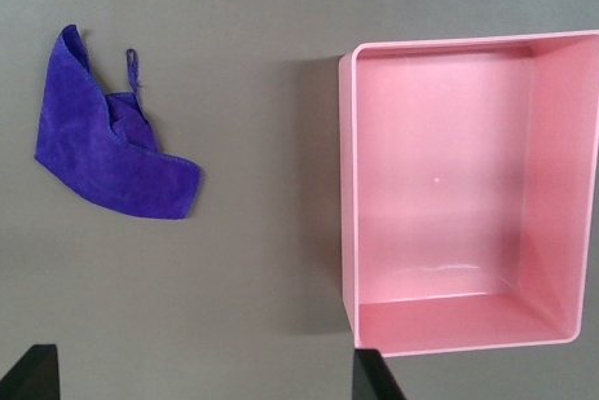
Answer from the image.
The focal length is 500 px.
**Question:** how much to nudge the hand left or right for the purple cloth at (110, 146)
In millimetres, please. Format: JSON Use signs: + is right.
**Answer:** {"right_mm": -129}

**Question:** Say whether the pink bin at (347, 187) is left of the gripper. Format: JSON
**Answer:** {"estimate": false}

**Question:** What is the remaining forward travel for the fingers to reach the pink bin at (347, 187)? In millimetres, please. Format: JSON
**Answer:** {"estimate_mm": 370}

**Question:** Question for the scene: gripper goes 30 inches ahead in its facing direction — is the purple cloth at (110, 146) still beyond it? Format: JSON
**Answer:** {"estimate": false}

